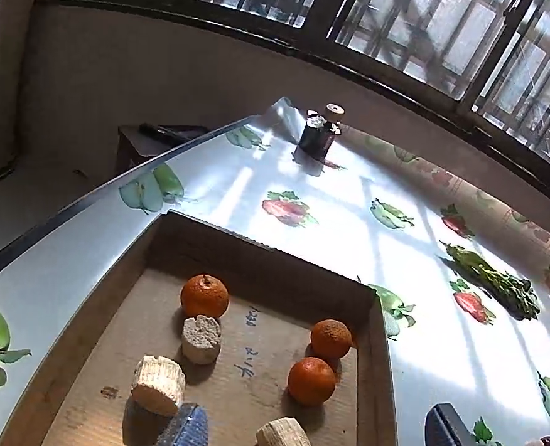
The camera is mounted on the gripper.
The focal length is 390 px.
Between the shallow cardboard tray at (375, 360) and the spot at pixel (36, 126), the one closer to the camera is the shallow cardboard tray at (375, 360).
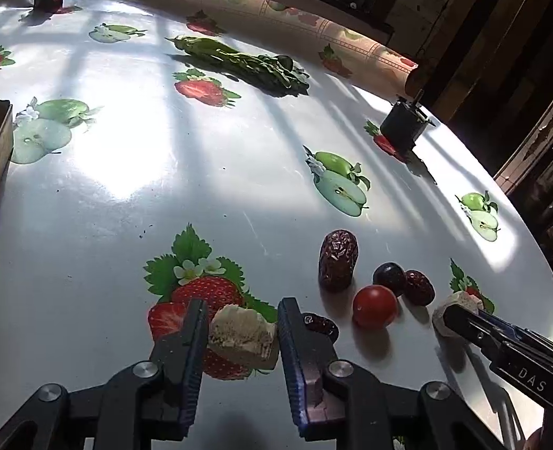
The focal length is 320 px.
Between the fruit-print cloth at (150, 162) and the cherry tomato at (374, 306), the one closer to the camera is the cherry tomato.
